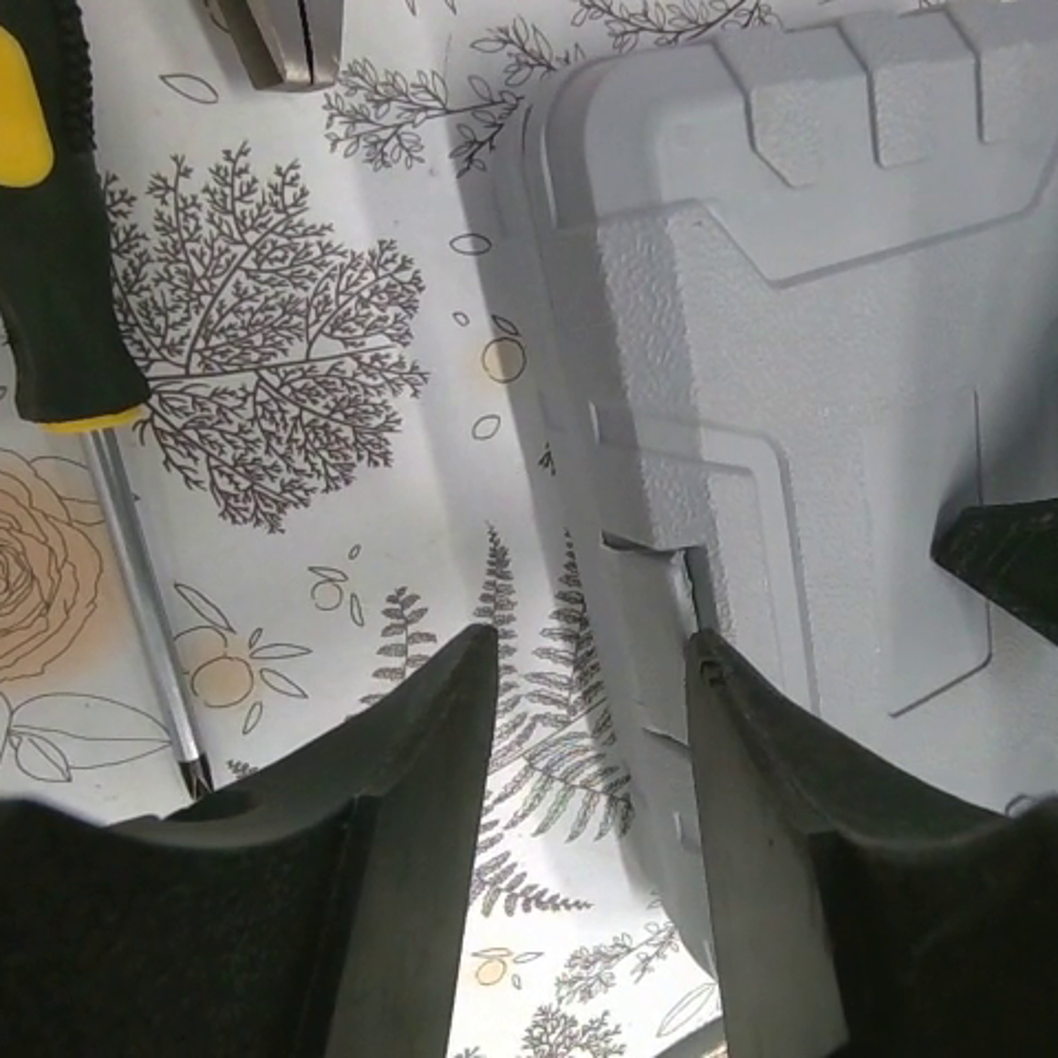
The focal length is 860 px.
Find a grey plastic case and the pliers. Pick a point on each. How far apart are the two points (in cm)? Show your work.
Grey plastic case: pixel (812, 241), depth: about 14.0 cm
Pliers: pixel (287, 38), depth: about 12.3 cm
Gap in the image plane: about 8.3 cm
Depth gap = 14.0 - 12.3 = 1.7 cm
Total distance = sqrt(gap in the image plane^2 + depth gap^2) = sqrt(8.3^2 + 1.7^2) = 8.5 cm
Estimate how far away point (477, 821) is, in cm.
12.9
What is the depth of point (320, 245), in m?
0.15
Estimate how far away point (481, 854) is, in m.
0.20
